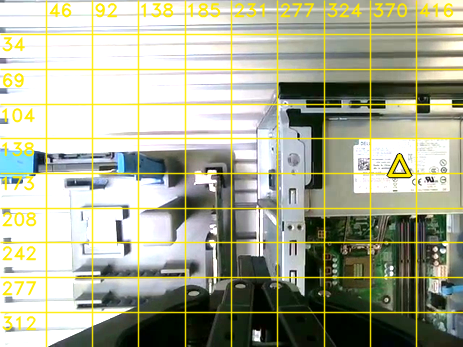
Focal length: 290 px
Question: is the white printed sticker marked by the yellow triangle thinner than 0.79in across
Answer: no

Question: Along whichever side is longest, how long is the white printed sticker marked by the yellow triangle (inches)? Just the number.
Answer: 3.0

